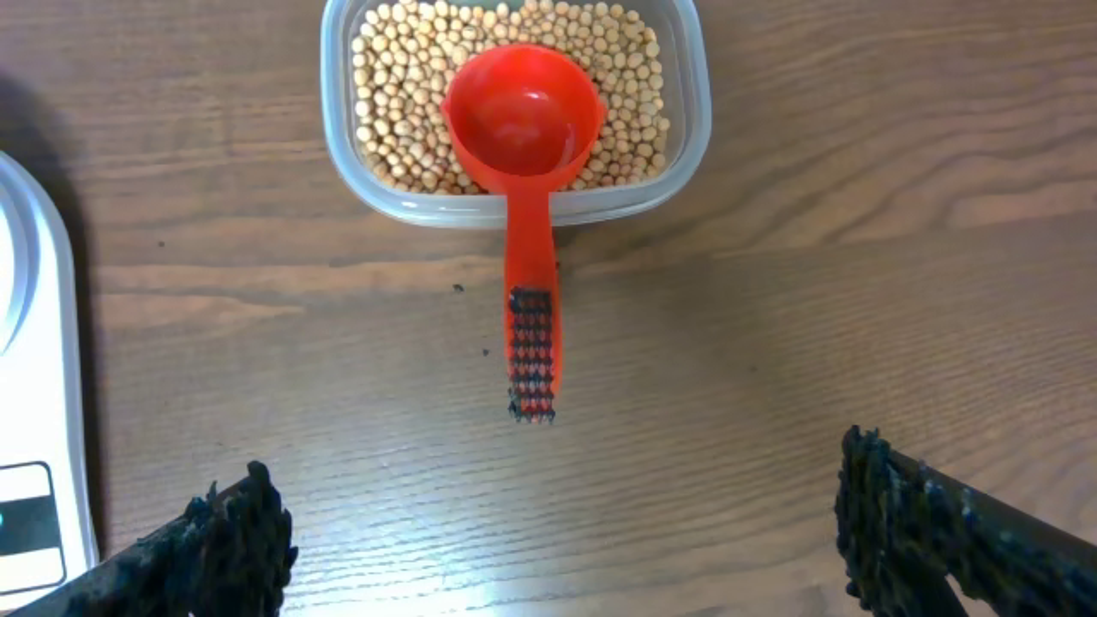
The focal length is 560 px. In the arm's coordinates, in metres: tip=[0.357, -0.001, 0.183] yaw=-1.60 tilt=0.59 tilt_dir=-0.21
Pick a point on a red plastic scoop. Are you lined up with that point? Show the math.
Red plastic scoop: pixel (523, 110)
Where the gripper would land: (498, 431)
Error right in the image ≈ 0.005 m
Error up in the image ≈ 0.140 m
Image right, in the arm's axes = (cos(yaw), sin(yaw)) = (cos(-1.60), sin(-1.60)) = (-0.029, -1.000)
Image up, in the arm's axes = (-sin(yaw), cos(yaw)) = (1.000, -0.029)
Move = error right × image right + error up × image up = 0.005 × (-0.029, -1.000) + 0.140 × (1.000, -0.029) = (0.140, -0.009) m
Goal = tip + move = (0.357, -0.001) + (0.140, -0.009) = (0.497, -0.010) m
Distance to move = √(0.140² + (-0.009)²) = 0.140 m
Lined up (within 0.02 m)? 0.140 ≥ 0.02, so no
